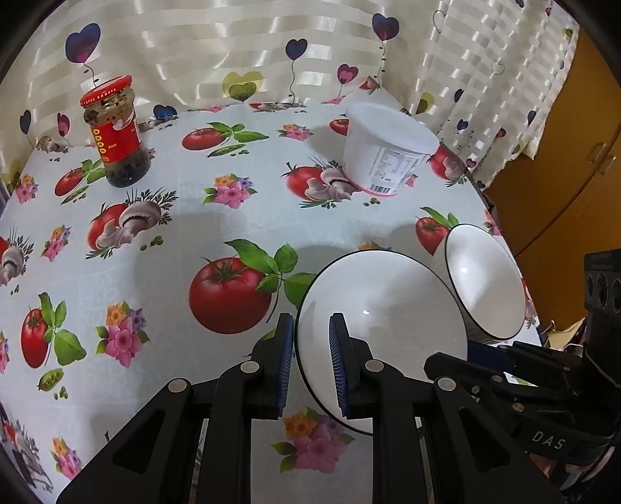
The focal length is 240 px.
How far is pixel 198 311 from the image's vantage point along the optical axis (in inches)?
6.81

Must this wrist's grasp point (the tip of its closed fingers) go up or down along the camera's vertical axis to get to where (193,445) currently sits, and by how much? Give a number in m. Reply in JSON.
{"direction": "down", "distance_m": 0.024}

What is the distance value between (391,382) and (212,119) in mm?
425

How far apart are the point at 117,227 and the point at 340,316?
0.803 feet

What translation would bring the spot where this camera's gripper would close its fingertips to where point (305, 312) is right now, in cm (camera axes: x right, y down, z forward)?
(-0.2, -0.6, 0.1)

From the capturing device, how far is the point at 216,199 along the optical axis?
23.6cm

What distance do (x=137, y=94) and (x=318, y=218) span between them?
368 mm

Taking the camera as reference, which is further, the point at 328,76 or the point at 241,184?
the point at 328,76

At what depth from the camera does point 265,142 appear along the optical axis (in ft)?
1.01

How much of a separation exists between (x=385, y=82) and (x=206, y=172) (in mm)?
429

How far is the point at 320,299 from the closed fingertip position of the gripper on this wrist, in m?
0.02

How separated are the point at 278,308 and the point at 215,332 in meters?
0.05

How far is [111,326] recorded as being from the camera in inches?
5.76

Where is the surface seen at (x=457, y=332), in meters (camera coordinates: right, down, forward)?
(0.105, 0.051, 0.140)

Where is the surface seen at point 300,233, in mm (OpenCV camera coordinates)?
(-8, -26, 231)

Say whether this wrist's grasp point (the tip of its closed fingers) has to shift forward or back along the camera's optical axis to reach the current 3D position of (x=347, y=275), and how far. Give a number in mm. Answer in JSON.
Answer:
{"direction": "forward", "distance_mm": 23}

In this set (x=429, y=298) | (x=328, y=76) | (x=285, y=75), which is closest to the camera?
(x=429, y=298)

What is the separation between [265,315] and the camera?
183 millimetres

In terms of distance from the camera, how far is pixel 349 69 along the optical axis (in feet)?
1.17

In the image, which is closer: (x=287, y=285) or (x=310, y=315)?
(x=310, y=315)

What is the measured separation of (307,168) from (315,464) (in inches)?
12.32

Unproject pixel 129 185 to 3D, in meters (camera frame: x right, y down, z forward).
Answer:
(-0.226, -0.094, 0.228)

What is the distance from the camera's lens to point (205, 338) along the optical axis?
6.42 inches

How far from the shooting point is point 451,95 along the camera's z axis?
0.40 metres

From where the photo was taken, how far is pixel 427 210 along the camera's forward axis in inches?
11.50

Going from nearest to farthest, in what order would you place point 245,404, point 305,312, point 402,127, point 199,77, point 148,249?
1. point 245,404
2. point 305,312
3. point 148,249
4. point 402,127
5. point 199,77

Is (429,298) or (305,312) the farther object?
(429,298)
